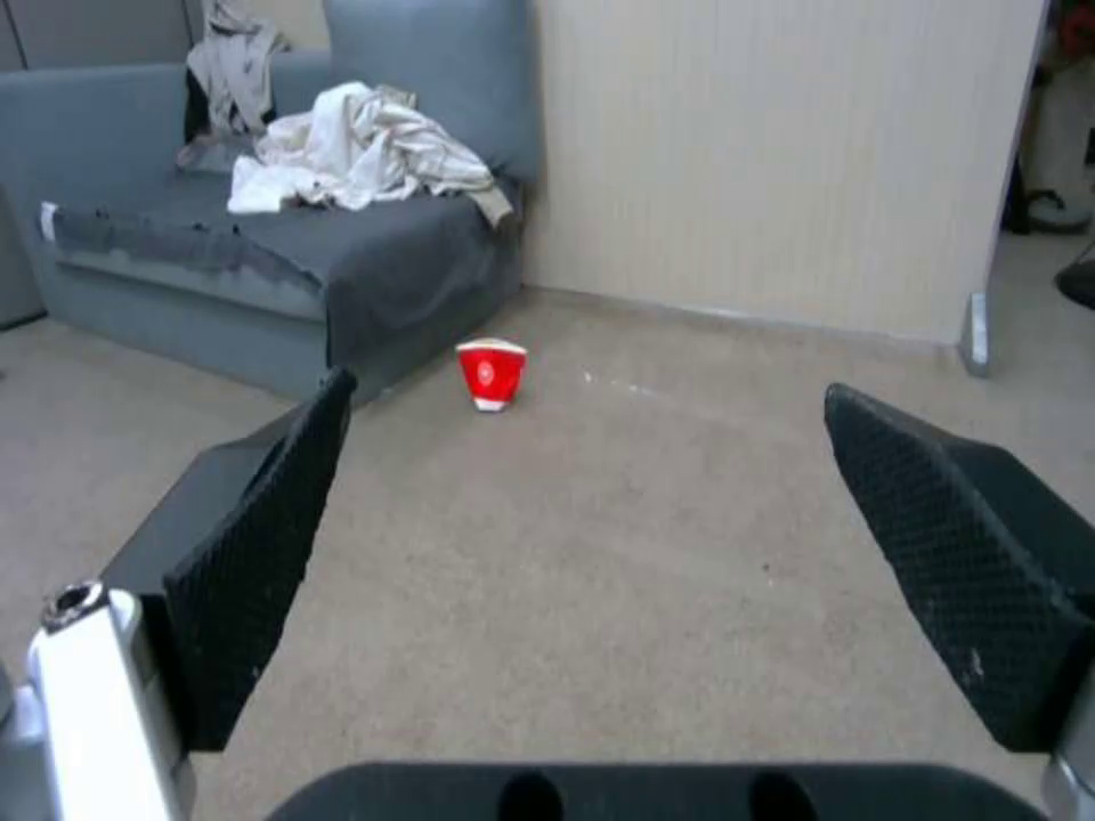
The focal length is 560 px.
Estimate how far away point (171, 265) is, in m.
1.29
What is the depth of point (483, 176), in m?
1.42
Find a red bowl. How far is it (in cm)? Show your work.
Location: (492, 363)
Opposite edges: (466, 381), (524, 364)
Size in the image = √((524 − 466)² + (381 − 364)²) = 60 px
Physical size ≈ 12.6 cm
Distance from the camera = focal length × physical size ÷ size in the image = 560 × 12.6 ÷ 60 = 117.6 cm
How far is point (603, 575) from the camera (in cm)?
80.3
